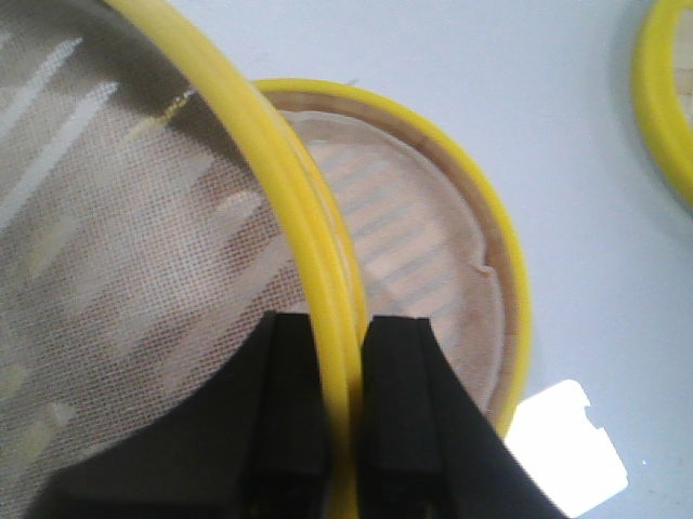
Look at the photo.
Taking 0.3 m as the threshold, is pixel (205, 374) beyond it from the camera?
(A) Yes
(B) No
B
